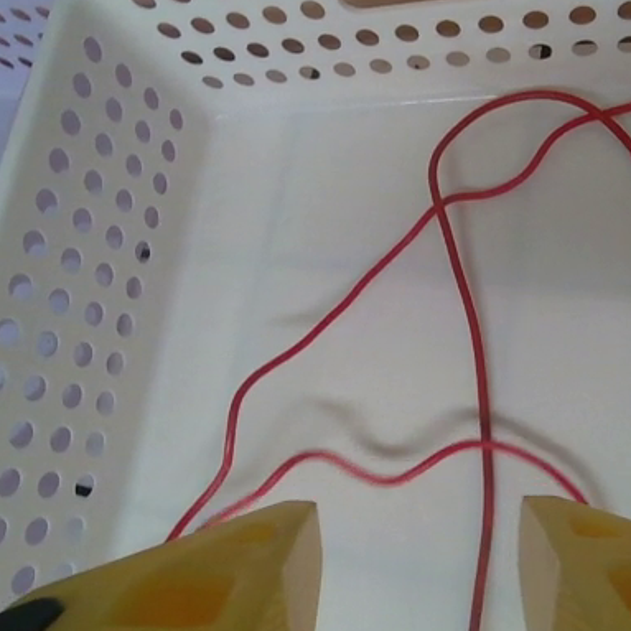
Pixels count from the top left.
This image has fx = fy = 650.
the white basket at (216, 195) left/right of gripper ... left
the white basket at (216, 195) range from camera ... 27 centimetres
